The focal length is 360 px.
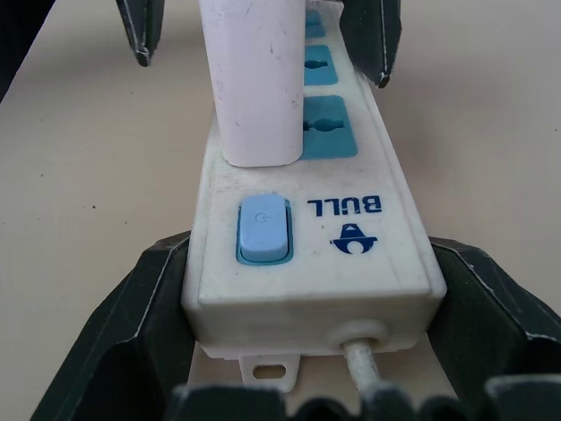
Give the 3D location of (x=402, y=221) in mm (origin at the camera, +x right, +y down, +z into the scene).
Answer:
(28, 3, 82)

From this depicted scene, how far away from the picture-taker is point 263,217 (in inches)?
3.17

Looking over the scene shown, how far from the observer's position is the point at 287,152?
93mm

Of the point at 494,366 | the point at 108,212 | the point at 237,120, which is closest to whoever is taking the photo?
the point at 494,366

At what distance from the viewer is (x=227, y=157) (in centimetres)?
9.5

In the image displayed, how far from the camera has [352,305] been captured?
7.2 centimetres

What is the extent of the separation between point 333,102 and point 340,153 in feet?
0.082

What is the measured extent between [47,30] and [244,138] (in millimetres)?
240

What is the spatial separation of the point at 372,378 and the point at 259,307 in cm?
2.8

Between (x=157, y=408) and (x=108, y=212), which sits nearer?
(x=157, y=408)

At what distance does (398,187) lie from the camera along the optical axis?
0.089 metres

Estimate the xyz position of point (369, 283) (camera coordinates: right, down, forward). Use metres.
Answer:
(0.018, 0.015, 0.072)

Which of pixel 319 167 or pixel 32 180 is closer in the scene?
pixel 319 167

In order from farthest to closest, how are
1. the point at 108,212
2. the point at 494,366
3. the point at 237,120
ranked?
1. the point at 108,212
2. the point at 237,120
3. the point at 494,366

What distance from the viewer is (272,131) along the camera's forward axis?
8.9 centimetres

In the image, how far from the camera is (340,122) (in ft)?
0.353

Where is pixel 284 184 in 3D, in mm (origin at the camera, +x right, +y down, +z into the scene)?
(1, -7, 91)

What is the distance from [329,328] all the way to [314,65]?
0.098 metres

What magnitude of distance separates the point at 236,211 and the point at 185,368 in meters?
0.036

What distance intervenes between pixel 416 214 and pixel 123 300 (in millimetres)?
66

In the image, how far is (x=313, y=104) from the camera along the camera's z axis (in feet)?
0.373

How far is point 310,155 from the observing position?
98mm

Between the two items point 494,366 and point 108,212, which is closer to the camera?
point 494,366
